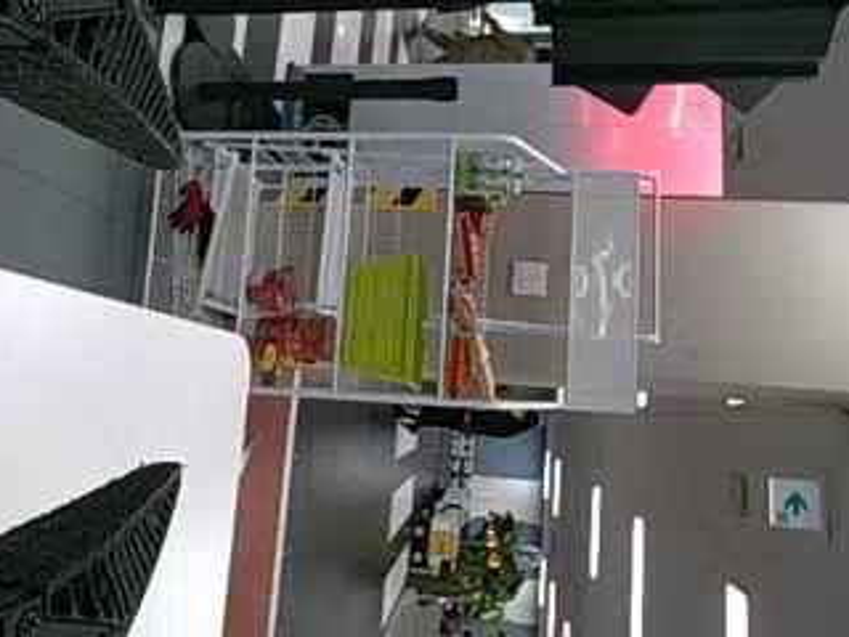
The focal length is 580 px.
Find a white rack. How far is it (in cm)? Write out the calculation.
Position in the image: (603, 359)
Edge pixels: (152, 261), (635, 276)
Size in pixels = √((635 − 152)² + (276 − 261)²) = 483 px
True size ≈ 138.4 cm
Distance = focal length × true size ÷ size in pixels = 580 × 138.4 ÷ 483 = 166.2 cm
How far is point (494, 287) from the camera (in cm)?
217.9
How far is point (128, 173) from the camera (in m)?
1.581
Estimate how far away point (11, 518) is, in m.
0.293
